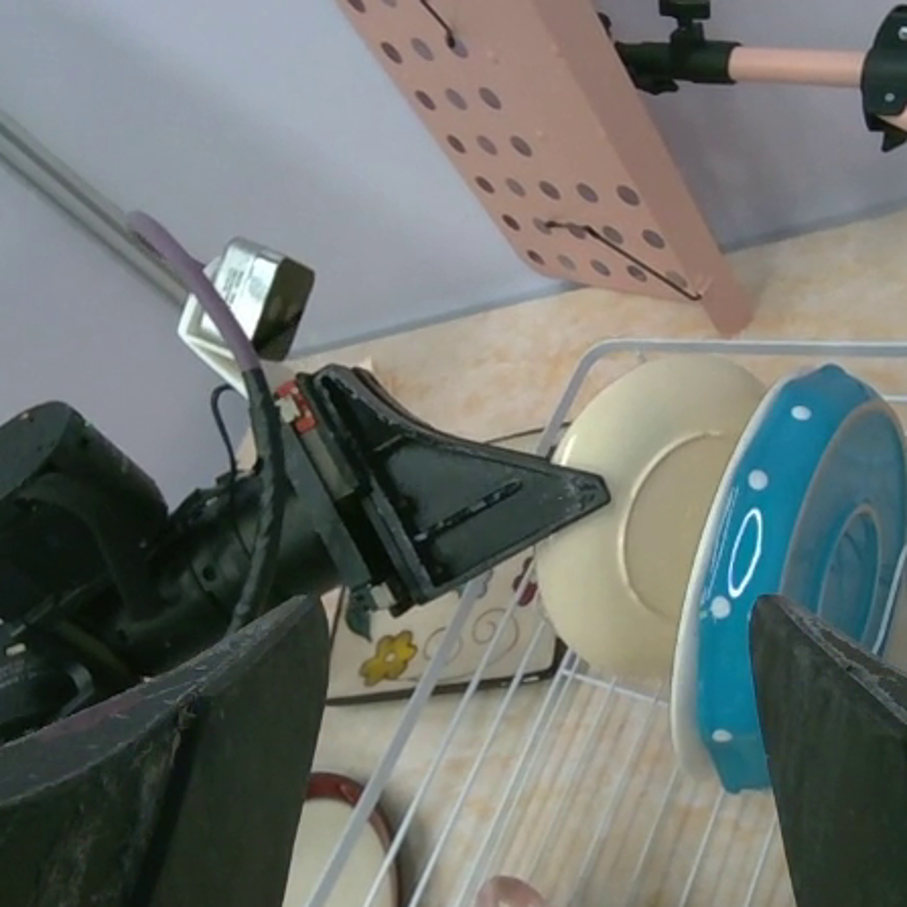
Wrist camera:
If the gripper heads right from where it is now, is it moving away from the glazed blue polka-dot plate at (804,538)?
Answer: No.
in the image, relative to the cream plate at (654,435), is the glazed blue polka-dot plate at (804,538) left or right?
Answer: right
To end up at the cream plate at (654,435), does the dish rack at (559,802) have to move farther from the camera or closer to it?
Answer: closer
Moving the dish rack at (559,802) toward the glazed blue polka-dot plate at (804,538): is that a move to the left or to the right in this view?
Answer: right
With respect to the camera, is the glazed blue polka-dot plate at (804,538) moved farther or closer when it's brought to the dish rack at (559,802)?
Answer: farther
